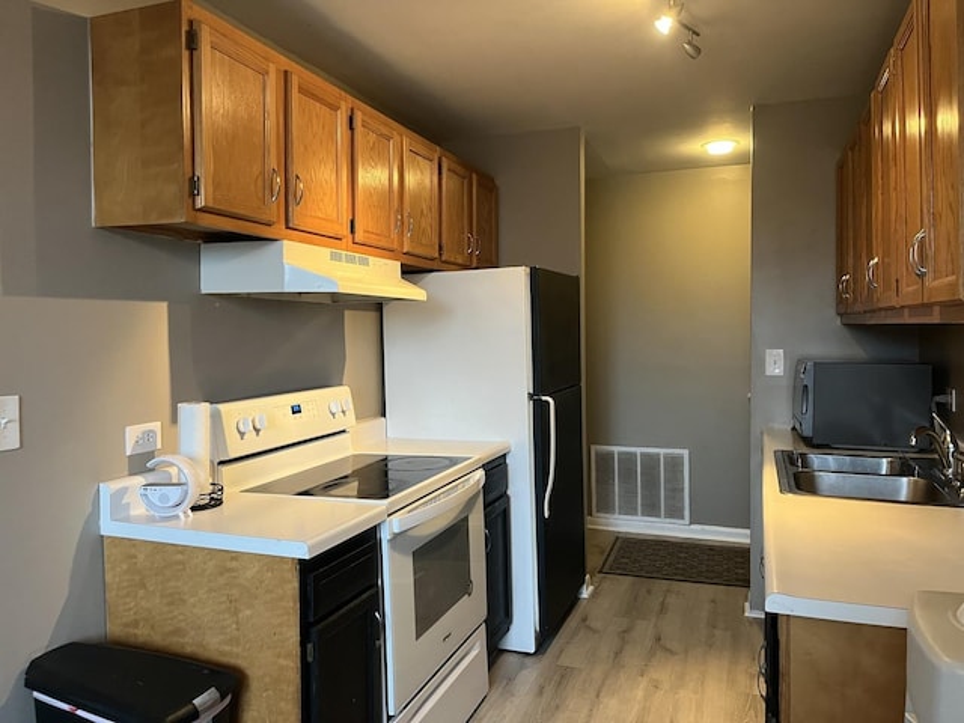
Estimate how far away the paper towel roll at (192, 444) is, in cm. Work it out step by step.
Endpoints: (201, 402), (201, 485)
Real span ≈ 23.8 cm
Span in the image = 485 - 402 = 83 px
Focal length ≈ 730 px
Depth = focal length × real span / span in the image = 730 × 23.8 / 83 = 209.3 cm
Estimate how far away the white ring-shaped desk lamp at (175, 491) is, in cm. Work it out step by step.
Endpoints: (170, 454), (169, 516)
Real span ≈ 15.8 cm
Span in the image = √((170 - 169)² + (516 - 454)²) = 62 px
Depth = focal length × real span / span in the image = 730 × 15.8 / 62 = 186.0 cm
